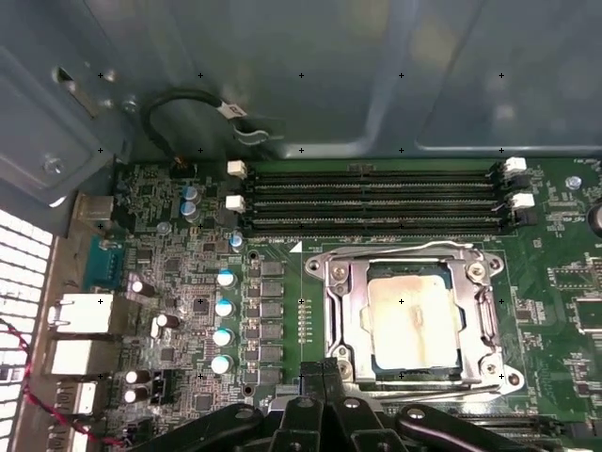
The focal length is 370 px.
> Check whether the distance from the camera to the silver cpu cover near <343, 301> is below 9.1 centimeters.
Nope
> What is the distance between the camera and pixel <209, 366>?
Maybe 18.1 centimeters.
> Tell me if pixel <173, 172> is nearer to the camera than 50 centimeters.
Yep
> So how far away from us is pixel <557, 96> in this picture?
16.6 centimeters.
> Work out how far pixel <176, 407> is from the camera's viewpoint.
Depth: 17.5 centimeters.
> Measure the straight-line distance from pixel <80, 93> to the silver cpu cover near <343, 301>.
About 14.2 centimeters, straight-line.
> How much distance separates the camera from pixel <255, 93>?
About 16.9 centimeters.
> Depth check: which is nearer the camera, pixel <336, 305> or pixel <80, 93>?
Pixel <80, 93>, I think.
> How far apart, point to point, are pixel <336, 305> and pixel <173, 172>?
The distance is about 11.8 centimeters.
